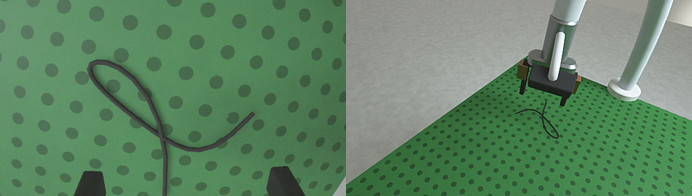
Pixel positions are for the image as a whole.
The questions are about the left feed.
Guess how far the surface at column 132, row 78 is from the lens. 181 mm
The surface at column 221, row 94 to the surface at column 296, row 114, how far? 66 mm
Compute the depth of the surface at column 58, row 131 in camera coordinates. 195 mm
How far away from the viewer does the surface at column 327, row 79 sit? 196 mm
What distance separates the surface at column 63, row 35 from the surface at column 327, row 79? 195 mm
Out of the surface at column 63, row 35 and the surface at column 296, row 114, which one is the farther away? the surface at column 296, row 114
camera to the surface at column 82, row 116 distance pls 192 mm
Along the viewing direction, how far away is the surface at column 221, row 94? 194 mm
